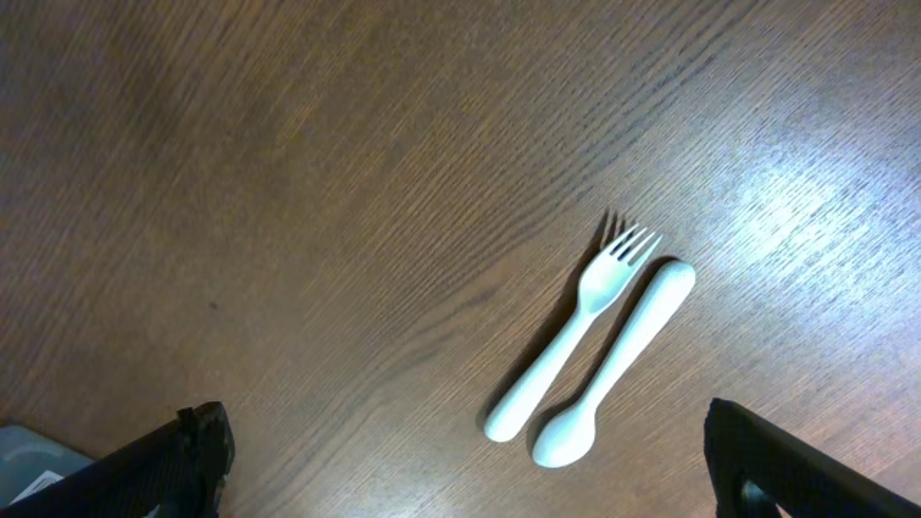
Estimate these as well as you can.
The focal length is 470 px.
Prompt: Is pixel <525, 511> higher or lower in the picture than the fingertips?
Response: Lower.

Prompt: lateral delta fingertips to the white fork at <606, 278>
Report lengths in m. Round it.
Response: 0.08 meters to the right.

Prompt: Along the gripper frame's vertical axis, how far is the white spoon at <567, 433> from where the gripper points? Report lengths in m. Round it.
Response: 0.15 meters down.

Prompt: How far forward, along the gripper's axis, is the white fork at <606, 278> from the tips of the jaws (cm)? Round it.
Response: About 16 centimeters.

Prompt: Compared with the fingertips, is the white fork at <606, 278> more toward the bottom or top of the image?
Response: Top.

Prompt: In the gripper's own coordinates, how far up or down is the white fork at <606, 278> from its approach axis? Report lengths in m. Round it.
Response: 0.05 meters down.

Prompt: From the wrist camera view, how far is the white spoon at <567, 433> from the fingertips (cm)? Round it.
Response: About 22 centimeters.

